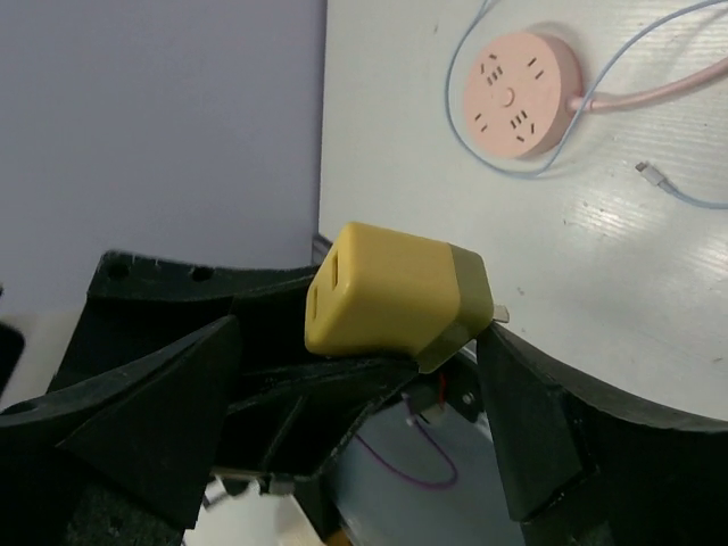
Copying the photo's arrangement of the yellow plug located at (390,290) and the pink round power socket located at (524,79) onto a shelf, which side would the pink round power socket located at (524,79) occupy, left or right?
(a) right
(b) left
(a) right
Pulled directly away from the camera, would the pink round power socket located at (524,79) lead the way ahead of the yellow plug located at (390,290)?
(a) yes
(b) no
(a) yes
If a flashlight at the yellow plug located at (390,290) were aimed straight at the pink round power socket located at (524,79), which way across the photo would its beam point, left or right?
(a) right
(b) left
(a) right
